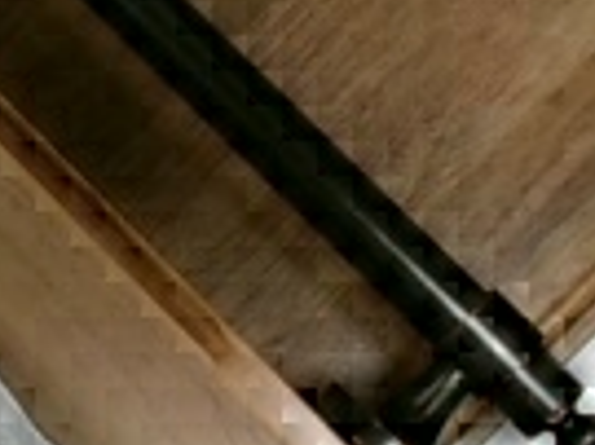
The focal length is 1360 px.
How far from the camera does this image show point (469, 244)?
0.45m

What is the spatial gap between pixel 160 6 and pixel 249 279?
104 millimetres

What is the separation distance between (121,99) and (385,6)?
3.70 inches

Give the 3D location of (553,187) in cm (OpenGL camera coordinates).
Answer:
(8.3, 1.2, -44.9)

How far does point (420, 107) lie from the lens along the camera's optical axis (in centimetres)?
45.3

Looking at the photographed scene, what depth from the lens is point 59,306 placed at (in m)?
0.43

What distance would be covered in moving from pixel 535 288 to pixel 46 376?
160mm

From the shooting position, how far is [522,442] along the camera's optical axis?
453 millimetres

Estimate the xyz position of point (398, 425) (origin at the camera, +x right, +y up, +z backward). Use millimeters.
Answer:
(26, -53, -359)

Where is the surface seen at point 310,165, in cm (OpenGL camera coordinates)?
(0.4, 1.6, -37.8)

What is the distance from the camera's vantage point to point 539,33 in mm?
455

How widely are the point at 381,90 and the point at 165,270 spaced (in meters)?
0.13

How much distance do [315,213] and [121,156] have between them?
0.321 feet

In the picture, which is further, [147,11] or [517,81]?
[517,81]

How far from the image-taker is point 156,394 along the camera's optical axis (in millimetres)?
425

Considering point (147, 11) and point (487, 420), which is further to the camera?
point (487, 420)

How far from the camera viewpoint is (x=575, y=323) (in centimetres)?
44.5

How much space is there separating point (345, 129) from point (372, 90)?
1.6 centimetres

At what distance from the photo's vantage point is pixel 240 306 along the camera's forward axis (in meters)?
0.44

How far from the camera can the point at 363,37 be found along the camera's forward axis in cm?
45.5
